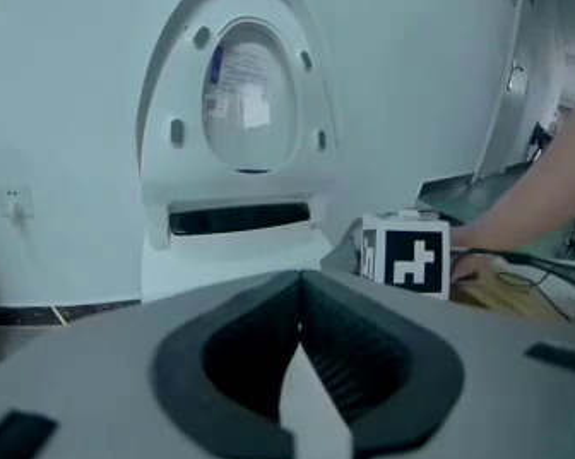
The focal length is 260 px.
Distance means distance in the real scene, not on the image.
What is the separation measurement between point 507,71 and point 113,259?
94.11 inches

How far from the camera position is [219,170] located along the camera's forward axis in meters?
0.421

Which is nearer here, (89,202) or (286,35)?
(286,35)

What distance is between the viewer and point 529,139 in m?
2.423

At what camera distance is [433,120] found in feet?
3.297

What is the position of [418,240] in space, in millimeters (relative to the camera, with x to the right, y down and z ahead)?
(103, 13, 197)

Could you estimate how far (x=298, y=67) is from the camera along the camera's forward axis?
17.64 inches

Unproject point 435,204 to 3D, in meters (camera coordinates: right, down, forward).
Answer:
(0.835, -0.104, 1.352)

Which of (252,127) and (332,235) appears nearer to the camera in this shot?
(252,127)

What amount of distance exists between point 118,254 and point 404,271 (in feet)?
2.289

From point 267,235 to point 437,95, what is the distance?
99.4 cm

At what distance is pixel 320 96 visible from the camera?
0.486 m

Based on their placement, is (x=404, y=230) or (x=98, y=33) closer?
(x=404, y=230)

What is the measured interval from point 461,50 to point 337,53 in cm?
79.7

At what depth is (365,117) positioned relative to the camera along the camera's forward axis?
78.2cm

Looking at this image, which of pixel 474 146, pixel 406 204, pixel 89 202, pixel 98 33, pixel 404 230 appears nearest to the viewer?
pixel 404 230

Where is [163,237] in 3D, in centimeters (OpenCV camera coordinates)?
(-21.2, 2.1, 43.3)

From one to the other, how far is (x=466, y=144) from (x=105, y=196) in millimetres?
1776

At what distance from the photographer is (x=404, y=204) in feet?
4.065

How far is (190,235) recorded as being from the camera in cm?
45.2

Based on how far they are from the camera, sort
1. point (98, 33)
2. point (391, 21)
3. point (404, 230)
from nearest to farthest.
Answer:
point (404, 230) < point (98, 33) < point (391, 21)

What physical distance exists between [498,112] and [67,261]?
2450 millimetres

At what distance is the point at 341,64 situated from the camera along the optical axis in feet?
2.029
